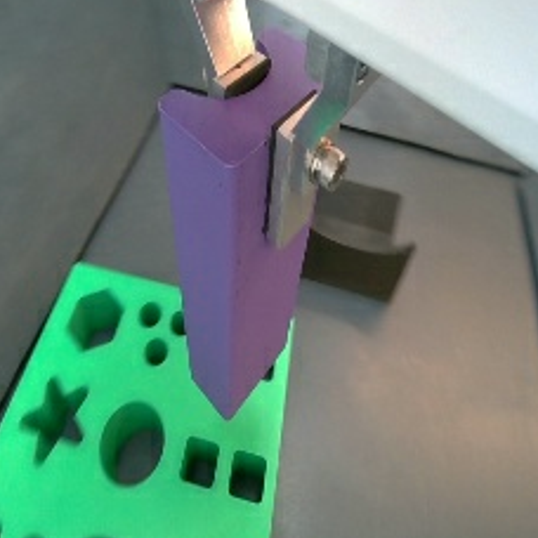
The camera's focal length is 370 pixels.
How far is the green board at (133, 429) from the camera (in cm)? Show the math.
True span: about 23.2 cm
Edges: (5, 416), (280, 445)
Span in pixels = sqrt((280 - 5)^2 + (445 - 416)^2) = 277 px
Depth = focal length * true span / span in pixels = 370 * 23.2 / 277 = 31.0 cm
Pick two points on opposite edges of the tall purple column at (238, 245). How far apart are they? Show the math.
True span: about 15.0 cm
Edges: (238, 97), (238, 409)
Span in pixels = 409 - 97 = 312 px
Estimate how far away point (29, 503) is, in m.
0.280
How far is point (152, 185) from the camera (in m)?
0.512
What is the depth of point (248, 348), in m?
0.197
